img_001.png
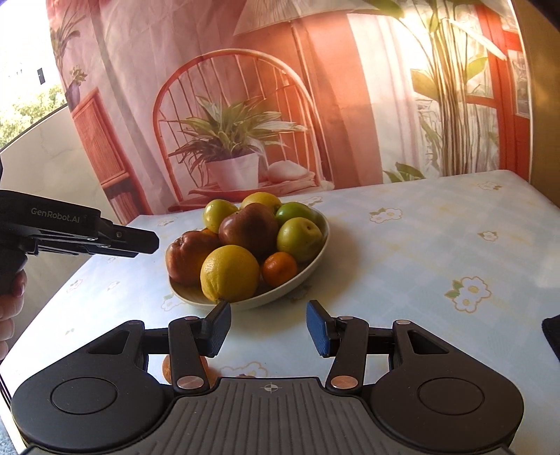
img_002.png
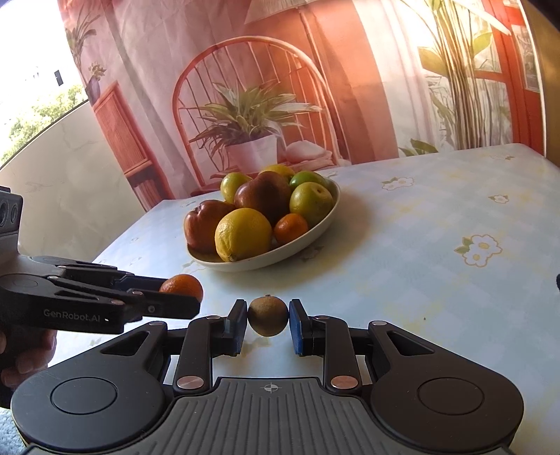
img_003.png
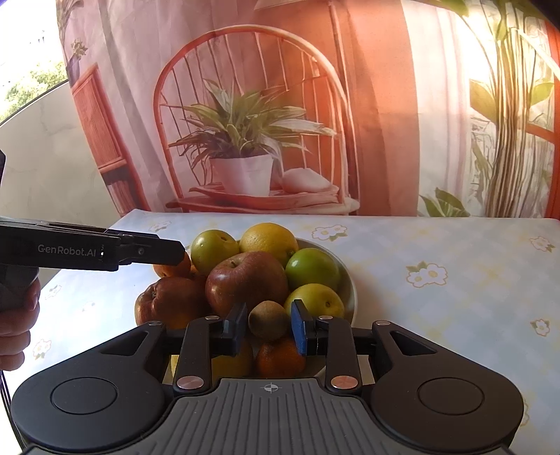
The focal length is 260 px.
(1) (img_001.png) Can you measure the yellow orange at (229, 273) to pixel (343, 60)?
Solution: 43.4cm
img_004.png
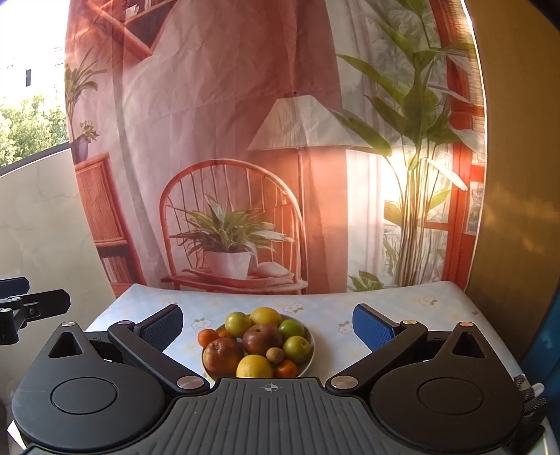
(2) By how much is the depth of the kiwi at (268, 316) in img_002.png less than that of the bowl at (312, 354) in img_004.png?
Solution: 26.3cm
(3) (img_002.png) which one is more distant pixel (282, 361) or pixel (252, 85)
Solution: pixel (252, 85)
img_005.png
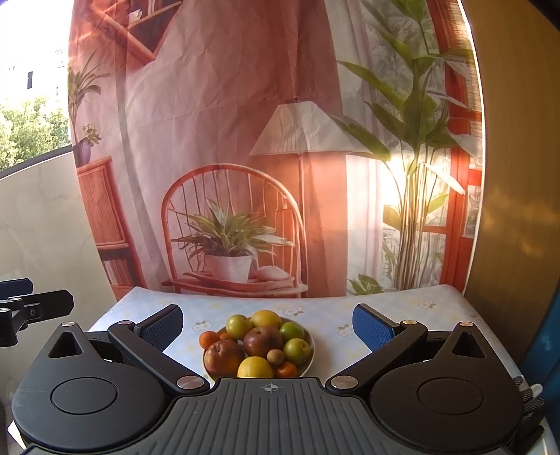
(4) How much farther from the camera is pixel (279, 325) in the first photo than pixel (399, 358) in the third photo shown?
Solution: 15.9cm
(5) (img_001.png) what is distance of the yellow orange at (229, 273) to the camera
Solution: 22.0cm
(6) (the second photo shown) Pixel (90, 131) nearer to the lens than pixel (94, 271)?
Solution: nope
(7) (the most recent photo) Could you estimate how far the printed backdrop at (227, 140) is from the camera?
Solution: 58.7cm
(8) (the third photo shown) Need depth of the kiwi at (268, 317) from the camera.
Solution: 14.1cm
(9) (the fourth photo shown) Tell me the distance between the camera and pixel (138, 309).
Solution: 60.2cm
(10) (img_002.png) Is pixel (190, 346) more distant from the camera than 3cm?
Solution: yep
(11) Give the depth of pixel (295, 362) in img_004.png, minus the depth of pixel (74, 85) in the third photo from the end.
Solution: -10.9cm
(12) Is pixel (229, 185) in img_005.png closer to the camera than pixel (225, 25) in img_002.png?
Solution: nope
